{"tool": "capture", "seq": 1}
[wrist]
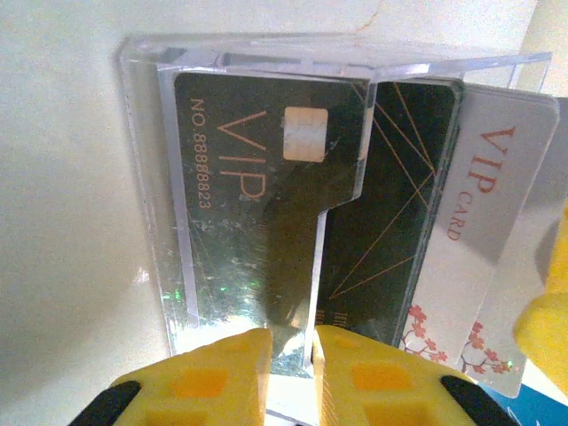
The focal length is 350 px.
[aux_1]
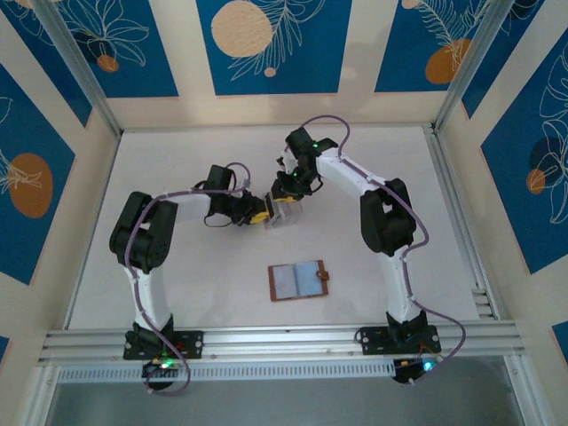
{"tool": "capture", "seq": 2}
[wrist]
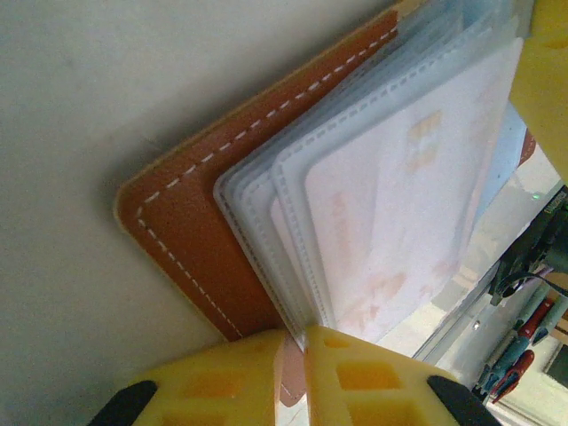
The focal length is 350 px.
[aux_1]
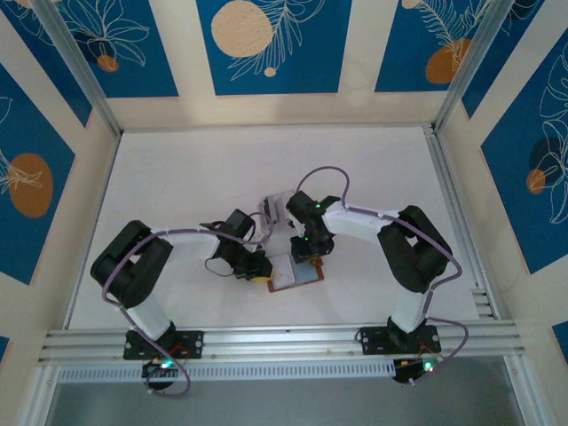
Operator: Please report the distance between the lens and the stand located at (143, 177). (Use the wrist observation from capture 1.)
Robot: 7.9 centimeters
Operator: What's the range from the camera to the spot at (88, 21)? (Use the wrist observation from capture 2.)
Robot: 3.9 centimeters
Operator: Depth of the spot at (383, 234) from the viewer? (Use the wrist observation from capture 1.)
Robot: 8.5 centimeters
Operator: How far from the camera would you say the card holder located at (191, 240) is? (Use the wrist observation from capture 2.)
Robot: 6.0 centimeters
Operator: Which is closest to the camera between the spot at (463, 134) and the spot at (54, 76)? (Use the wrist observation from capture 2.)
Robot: the spot at (54, 76)
